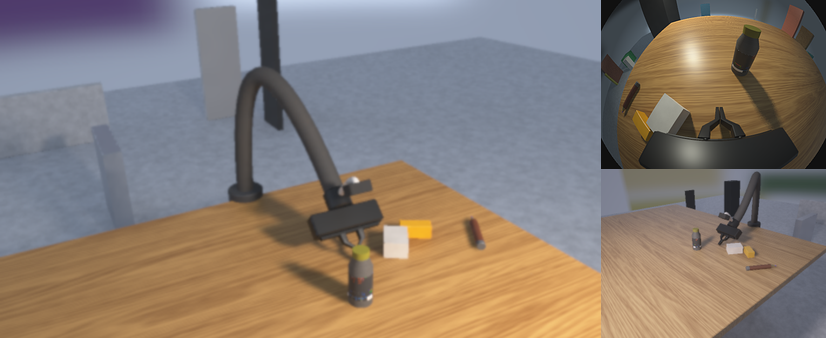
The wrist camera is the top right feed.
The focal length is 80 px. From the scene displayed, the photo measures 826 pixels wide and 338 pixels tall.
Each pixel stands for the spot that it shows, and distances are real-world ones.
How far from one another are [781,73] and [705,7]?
1.829 m

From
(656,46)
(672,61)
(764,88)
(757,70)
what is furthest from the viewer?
(656,46)

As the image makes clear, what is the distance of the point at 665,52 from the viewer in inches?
9.24

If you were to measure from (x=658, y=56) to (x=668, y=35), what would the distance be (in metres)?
0.201

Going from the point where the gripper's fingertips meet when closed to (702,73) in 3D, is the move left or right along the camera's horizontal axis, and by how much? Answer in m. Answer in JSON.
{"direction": "left", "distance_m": 0.036}

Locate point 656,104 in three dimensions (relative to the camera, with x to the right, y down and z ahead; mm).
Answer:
(-134, 46, 142)

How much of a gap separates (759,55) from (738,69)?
0.439ft

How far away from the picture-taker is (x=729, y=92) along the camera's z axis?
0.154 m

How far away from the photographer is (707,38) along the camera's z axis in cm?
26.3

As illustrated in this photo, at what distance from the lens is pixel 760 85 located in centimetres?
15.9

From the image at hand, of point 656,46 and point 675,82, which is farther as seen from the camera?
point 656,46

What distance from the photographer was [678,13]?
3.150ft

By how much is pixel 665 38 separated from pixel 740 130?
0.466 metres

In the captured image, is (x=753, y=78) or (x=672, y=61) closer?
(x=753, y=78)

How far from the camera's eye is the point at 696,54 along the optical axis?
0.215 m

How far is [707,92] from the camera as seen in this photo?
0.155 meters

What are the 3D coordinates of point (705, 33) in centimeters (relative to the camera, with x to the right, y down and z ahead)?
(-3.4, -22.3, 28.8)

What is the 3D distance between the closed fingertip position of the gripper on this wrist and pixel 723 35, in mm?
284

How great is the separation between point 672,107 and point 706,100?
65mm

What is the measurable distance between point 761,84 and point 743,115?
8.8 cm

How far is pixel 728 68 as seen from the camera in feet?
0.603

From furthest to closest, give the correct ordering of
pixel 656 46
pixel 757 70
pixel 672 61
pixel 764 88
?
pixel 656 46, pixel 672 61, pixel 757 70, pixel 764 88

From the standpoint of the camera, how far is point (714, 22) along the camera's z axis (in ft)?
1.243

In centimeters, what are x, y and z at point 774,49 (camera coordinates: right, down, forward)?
(27.5, -15.8, 24.4)

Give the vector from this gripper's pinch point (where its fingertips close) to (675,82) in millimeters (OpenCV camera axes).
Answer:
(-98, -46, 41)
